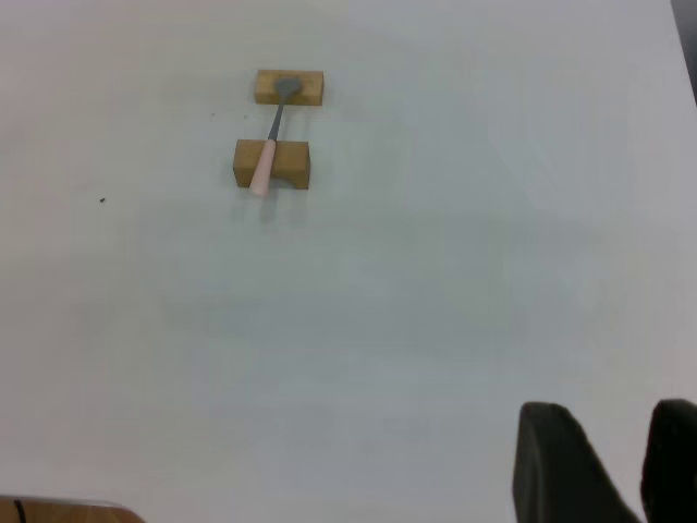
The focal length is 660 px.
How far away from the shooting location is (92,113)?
59.1 centimetres

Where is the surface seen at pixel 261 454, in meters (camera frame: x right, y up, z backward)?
(-0.055, -0.129, -0.455)

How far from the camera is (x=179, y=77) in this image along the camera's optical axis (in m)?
0.613

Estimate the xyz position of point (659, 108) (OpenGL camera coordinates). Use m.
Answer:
(0.286, 0.144, -0.605)

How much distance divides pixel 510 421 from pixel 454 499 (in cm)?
6.8

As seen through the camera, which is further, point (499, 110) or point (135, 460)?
point (499, 110)

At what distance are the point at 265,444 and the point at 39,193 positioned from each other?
28.5cm

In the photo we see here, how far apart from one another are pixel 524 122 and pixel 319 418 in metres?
0.323

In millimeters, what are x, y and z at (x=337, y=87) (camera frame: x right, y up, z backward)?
(-5, 165, -611)

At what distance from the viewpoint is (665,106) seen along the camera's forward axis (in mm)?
606

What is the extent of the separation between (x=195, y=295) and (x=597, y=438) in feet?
1.016

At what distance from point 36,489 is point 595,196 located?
0.477 m

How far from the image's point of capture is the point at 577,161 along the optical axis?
575 mm

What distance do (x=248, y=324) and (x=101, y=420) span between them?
0.397 ft

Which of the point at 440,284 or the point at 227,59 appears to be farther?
the point at 227,59

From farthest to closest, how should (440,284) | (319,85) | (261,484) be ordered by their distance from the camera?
(319,85)
(440,284)
(261,484)

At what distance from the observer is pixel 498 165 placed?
57.3 centimetres

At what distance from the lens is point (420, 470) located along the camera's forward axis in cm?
45.2

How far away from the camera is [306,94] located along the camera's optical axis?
0.589 meters

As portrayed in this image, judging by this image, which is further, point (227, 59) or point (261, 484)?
point (227, 59)

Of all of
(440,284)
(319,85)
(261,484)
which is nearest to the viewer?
(261,484)

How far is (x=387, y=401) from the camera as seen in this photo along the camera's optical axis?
0.474 m

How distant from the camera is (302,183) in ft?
1.819
